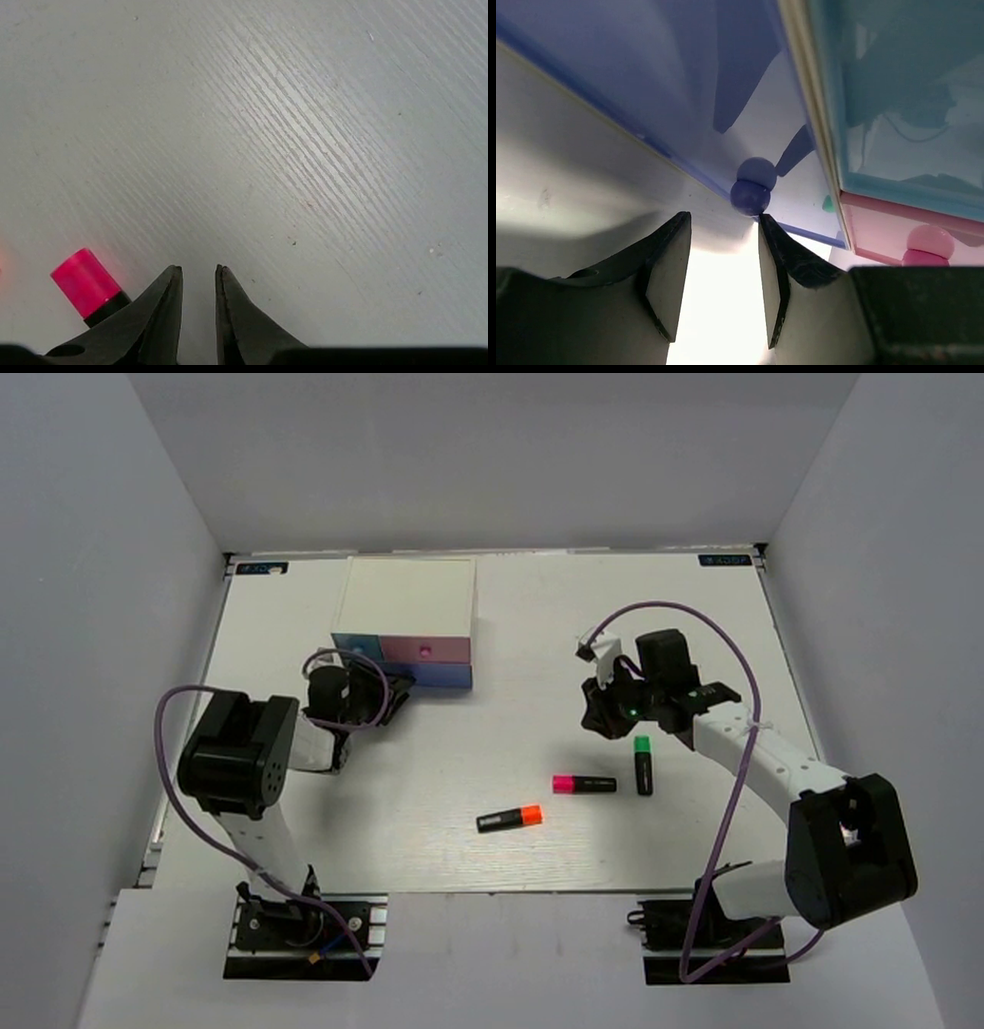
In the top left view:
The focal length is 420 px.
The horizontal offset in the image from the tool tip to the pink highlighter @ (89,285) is 64mm to the left.
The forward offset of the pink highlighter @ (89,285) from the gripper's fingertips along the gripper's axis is 38mm.
